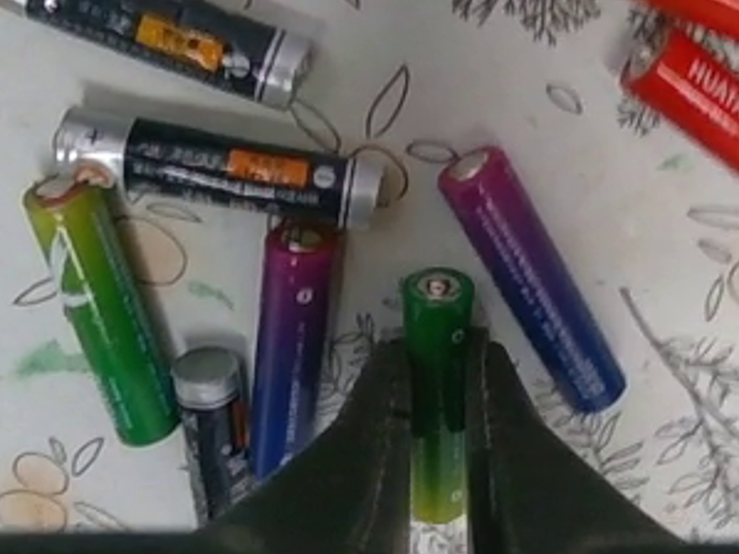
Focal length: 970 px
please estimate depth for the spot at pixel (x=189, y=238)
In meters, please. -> I'd estimate 0.144 m.
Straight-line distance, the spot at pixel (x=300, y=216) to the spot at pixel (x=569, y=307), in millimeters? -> roughly 40 mm
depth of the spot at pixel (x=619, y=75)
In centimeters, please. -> Its depth is about 12.5 cm.
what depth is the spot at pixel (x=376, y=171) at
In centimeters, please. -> Maybe 13.0 cm.
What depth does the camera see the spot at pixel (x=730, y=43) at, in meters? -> The camera is 0.121 m from the spot at pixel (x=730, y=43).
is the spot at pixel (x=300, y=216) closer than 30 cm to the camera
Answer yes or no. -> yes
